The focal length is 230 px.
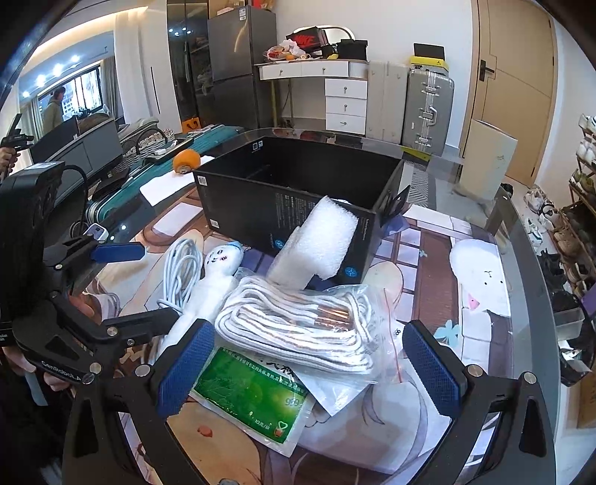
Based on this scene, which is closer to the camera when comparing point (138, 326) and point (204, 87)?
point (138, 326)

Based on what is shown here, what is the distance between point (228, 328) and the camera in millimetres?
123

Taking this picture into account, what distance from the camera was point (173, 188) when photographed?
0.34m

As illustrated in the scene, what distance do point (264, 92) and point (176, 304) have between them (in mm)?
2317

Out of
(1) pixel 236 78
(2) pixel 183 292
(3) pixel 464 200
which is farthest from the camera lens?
(1) pixel 236 78

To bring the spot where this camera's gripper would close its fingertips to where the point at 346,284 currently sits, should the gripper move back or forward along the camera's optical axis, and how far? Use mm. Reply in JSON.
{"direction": "forward", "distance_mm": 47}

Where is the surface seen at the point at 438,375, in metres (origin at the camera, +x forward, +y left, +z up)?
(0.067, -0.049, -0.044)

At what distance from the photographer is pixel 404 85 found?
3.947 ft

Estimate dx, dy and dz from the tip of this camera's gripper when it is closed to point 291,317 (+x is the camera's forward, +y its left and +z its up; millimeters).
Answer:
(7, 12, 1)

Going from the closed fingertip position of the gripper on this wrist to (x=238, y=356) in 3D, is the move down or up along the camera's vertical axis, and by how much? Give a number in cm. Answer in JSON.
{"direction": "down", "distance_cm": 2.6}

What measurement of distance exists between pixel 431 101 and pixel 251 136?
144.3 centimetres

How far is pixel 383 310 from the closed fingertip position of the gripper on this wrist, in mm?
62

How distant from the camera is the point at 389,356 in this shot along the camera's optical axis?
137mm

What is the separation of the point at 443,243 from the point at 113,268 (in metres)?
0.39

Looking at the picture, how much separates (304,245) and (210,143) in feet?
2.24

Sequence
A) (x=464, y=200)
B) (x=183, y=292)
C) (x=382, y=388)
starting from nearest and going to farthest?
(x=382, y=388), (x=183, y=292), (x=464, y=200)

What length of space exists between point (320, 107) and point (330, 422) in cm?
250.5

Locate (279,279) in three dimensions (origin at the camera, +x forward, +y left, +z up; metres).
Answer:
(0.144, 0.018, -0.013)

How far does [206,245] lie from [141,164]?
0.53 m

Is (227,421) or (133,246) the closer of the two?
(227,421)

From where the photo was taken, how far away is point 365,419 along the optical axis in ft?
0.38

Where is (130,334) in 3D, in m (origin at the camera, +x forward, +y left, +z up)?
(0.098, 0.104, -0.045)

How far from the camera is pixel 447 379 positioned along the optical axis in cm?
6.1

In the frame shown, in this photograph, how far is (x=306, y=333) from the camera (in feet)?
0.41

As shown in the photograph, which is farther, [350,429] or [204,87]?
[204,87]

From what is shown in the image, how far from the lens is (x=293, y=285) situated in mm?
142

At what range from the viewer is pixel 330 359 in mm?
115
